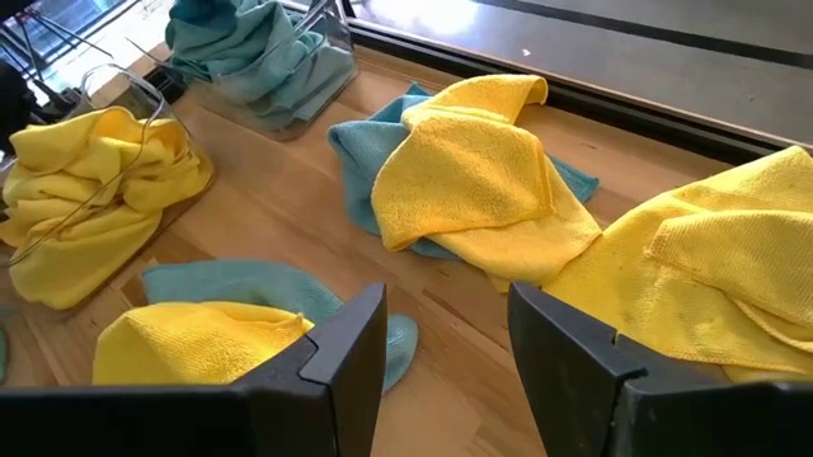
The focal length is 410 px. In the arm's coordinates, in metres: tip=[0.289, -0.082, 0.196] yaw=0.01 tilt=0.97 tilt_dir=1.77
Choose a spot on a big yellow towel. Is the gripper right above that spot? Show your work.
Big yellow towel: at (712, 274)
Where the gripper would land: (512, 420)
Error right in the image ≈ 0.145 m
Error up in the image ≈ 0.081 m
Image right, in the arm's axes = (cos(yaw), sin(yaw)) = (cos(0.01), sin(0.01)) = (1.000, 0.010)
Image up, in the arm's axes = (-sin(yaw), cos(yaw)) = (-0.010, 1.000)
Move = error right * image right + error up * image up = 0.145 * (1.000, 0.010) + 0.081 * (-0.010, 1.000) = (0.144, 0.082) m
Goal = tip + move = (0.289, -0.082) + (0.144, 0.082) = (0.433, 0.000) m
Distance to move = sqrt(0.144^2 + 0.082^2) = 0.166 m
Lined up (within 0.02 m)? 0.166 >= 0.02, so no
